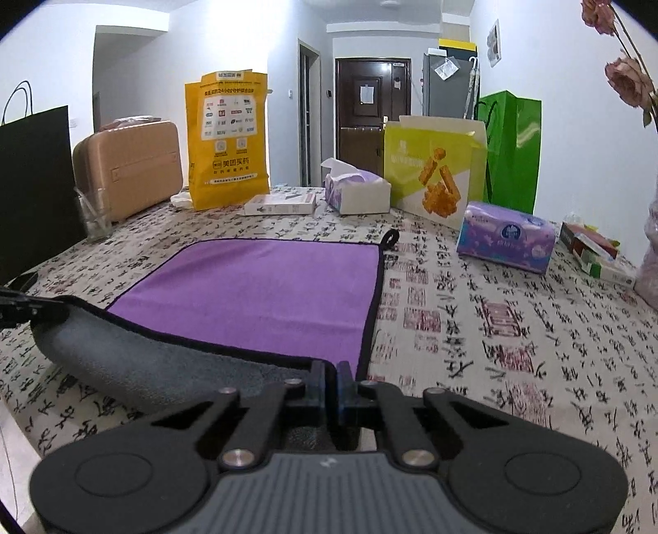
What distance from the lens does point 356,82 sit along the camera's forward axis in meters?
3.970

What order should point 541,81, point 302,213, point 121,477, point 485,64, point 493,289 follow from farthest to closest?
1. point 485,64
2. point 541,81
3. point 302,213
4. point 493,289
5. point 121,477

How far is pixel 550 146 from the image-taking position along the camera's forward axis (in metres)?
0.921

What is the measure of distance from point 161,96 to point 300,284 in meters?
3.741

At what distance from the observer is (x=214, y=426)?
2.65 inches

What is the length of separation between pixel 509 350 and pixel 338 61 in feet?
17.227

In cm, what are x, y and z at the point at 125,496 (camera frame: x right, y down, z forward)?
(-3.7, 3.6, 3.7)

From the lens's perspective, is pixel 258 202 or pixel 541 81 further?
pixel 541 81

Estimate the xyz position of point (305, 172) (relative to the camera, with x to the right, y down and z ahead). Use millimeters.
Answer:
(-320, -1611, 3741)

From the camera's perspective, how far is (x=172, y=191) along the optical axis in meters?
0.763

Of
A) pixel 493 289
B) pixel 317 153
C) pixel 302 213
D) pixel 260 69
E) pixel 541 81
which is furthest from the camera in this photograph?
pixel 317 153

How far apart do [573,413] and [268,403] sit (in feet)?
0.737

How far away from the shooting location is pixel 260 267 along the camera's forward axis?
36.1 cm

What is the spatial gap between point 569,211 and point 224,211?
3.599 ft

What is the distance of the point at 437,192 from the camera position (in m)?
0.501

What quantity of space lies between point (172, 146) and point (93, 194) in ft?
1.048

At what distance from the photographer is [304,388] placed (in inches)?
3.87

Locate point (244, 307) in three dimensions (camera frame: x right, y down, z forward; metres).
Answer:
(-0.082, 0.010, 0.287)

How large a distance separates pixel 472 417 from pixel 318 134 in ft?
14.597

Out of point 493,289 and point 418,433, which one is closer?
point 418,433

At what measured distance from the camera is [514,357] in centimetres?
22.4

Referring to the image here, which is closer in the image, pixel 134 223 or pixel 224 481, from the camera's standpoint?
pixel 224 481

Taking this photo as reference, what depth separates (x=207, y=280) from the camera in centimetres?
33.3
